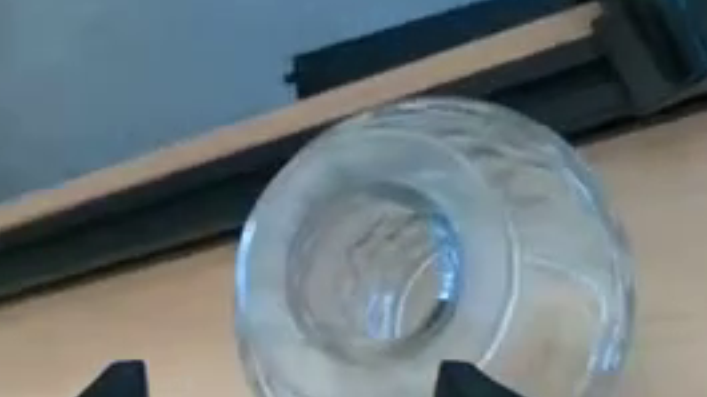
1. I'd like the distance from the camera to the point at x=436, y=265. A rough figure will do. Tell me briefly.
Depth: 14cm.
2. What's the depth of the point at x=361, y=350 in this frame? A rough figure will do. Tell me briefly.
Depth: 15cm.
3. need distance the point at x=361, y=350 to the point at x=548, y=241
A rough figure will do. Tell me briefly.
~3cm
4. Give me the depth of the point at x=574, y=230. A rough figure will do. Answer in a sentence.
It's about 15cm away.
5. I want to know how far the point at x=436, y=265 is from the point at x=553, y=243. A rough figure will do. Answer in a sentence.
I get 2cm.
